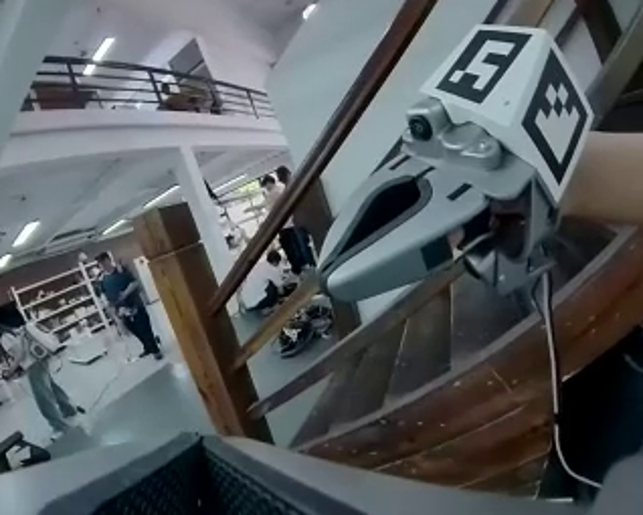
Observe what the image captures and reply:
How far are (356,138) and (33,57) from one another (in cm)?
196.6

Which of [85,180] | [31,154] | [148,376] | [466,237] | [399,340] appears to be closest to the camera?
[466,237]

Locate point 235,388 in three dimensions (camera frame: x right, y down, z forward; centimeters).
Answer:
(-28.4, 47.3, 100.6)

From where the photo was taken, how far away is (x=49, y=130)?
193.0 centimetres

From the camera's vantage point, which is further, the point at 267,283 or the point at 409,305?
the point at 267,283

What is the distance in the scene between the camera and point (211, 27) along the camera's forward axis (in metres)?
4.932

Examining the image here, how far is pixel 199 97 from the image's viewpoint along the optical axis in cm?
454.3

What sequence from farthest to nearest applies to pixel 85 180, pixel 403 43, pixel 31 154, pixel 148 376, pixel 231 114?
pixel 231 114
pixel 85 180
pixel 148 376
pixel 31 154
pixel 403 43

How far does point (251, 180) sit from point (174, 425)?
4857 millimetres

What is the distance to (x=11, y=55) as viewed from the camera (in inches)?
33.39

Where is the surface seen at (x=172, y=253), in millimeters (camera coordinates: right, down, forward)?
(-453, -20, 874)

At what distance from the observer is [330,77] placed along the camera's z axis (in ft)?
6.290

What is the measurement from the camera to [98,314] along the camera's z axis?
14.743ft

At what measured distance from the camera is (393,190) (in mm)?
222

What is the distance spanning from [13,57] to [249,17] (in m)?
5.818

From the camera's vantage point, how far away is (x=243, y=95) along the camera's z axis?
5.556 meters

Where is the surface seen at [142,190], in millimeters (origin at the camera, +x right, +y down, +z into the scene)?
(-3032, -1274, 4706)

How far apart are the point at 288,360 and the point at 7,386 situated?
4.944 m

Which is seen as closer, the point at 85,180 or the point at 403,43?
the point at 403,43

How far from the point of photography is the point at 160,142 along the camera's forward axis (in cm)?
323.6

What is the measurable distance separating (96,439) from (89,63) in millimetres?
4061

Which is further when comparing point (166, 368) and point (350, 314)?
point (166, 368)

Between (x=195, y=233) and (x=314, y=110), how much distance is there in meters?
1.444
